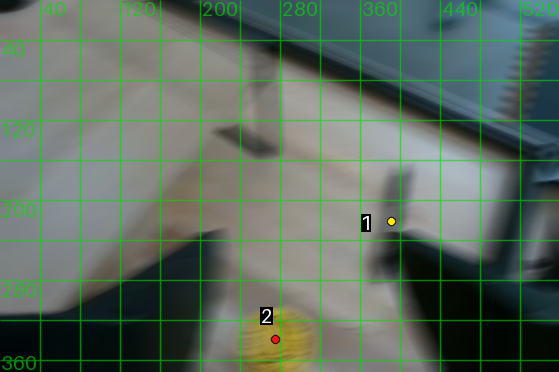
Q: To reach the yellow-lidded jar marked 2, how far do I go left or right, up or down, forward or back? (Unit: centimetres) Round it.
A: left by 1 centimetre, down by 12 centimetres, forward by 8 centimetres
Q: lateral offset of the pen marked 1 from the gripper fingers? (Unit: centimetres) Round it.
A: right by 12 centimetres
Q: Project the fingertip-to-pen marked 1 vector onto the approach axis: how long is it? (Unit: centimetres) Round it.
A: 24 centimetres
